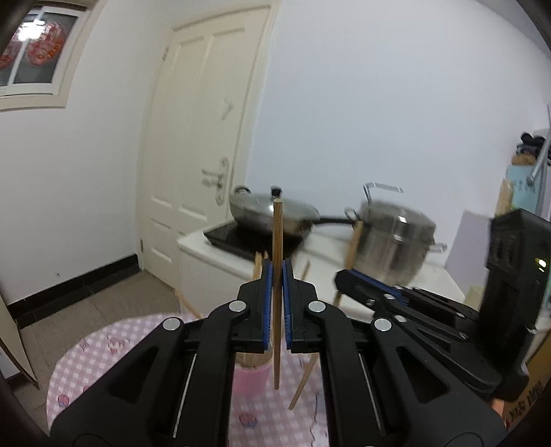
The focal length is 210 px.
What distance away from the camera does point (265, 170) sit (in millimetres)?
1012

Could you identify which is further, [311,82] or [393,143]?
[311,82]

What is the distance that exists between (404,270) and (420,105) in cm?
72.1

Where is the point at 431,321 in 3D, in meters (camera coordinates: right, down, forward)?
(0.086, 0.061, 0.084)

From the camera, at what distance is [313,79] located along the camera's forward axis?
84.9 cm

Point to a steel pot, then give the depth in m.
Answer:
[395, 240], 0.523 m

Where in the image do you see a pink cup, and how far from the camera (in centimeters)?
(249, 372), 22.6 centimeters

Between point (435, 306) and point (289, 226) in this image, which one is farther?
point (289, 226)

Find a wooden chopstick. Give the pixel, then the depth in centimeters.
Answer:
[277, 230], 11.7 centimeters

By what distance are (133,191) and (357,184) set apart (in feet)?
5.20

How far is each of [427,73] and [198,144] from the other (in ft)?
4.19

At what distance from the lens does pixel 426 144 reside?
0.73 metres

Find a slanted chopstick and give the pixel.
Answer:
(354, 242)

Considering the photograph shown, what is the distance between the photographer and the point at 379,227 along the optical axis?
56.3 centimetres

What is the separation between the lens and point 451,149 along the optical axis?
68.6 centimetres

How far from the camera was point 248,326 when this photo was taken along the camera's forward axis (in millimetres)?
72

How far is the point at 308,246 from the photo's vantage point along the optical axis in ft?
2.66

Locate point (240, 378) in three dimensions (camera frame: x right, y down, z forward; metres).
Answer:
(-0.052, 0.238, 0.232)

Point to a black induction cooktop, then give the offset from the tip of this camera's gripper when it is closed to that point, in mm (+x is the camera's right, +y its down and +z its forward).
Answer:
(227, 237), offset (-156, 43, 519)

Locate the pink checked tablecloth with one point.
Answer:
(103, 347)

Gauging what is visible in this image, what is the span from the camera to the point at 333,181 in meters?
0.91

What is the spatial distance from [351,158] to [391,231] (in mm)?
439

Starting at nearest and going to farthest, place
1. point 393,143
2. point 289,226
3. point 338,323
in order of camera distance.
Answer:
point 338,323 → point 289,226 → point 393,143
